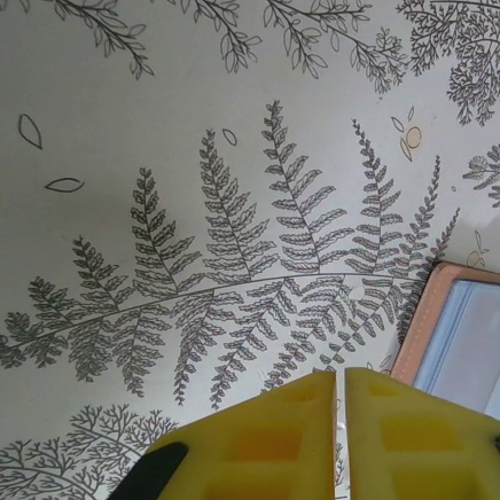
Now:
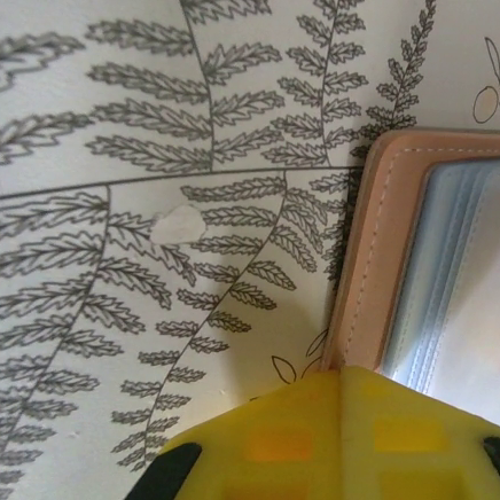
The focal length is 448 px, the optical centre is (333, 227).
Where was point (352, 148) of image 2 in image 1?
[417, 272]
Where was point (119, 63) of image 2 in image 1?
[360, 236]
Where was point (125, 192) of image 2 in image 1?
[348, 277]
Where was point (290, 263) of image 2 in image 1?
[385, 317]
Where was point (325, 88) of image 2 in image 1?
[413, 248]
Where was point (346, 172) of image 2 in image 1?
[413, 281]
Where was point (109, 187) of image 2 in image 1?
[345, 275]
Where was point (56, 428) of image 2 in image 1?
[298, 366]
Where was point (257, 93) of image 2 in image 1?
[392, 248]
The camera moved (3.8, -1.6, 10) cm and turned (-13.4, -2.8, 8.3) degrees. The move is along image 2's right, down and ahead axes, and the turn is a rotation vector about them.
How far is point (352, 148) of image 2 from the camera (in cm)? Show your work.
In image 1: (417, 272)
Lens distortion: small
Without the rotation = (417, 272) rotated by (13.4, 2.8, -8.3) degrees = (439, 152)
Disparity in x = 439 - 352 = 87 px
Pixels from centre = 439 - 333 = 106 px
Depth = (focal length × move right - pixels from centre × move ahead) / disparity = (448 × 3.8 - 106 × 10) / 87 = (1702.4 - 1060) / 87 = 642.4 / 87 = 7.4 cm
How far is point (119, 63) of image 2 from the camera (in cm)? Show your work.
In image 1: (360, 236)
Lens distortion: small
Without the rotation = (360, 236) rotated by (13.4, 2.8, -8.3) degrees = (376, 124)
Disparity in x = 376 - 119 = 257 px
Pixels from centre = 376 - 333 = 43 px
Depth = (focal length × move right - pixels from centre × move ahead) / disparity = (448 × 3.8 - 43 × 10) / 257 = (1702.4 - 430) / 257 = 1272.4 / 257 = 5.0 cm
